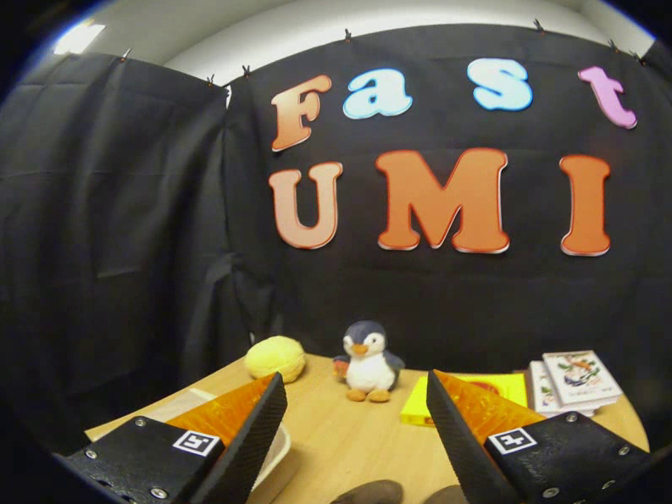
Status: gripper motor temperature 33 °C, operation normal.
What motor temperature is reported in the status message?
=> 33 °C
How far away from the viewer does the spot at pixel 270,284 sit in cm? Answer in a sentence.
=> Its depth is about 113.6 centimetres.
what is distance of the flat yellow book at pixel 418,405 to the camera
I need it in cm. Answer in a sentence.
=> The depth is 46.9 centimetres.
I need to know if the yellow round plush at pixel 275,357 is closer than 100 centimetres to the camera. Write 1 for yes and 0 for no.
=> 1
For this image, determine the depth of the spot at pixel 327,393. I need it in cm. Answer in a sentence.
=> The spot at pixel 327,393 sits about 61.0 centimetres away.
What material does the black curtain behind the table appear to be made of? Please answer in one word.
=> Fabric
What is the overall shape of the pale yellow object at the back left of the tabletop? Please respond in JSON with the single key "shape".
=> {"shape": "round"}
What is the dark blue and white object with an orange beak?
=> It is a plush toy penguin.
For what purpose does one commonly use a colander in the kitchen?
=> A colander is commonly used to drain water from food such as pasta or washed vegetables.
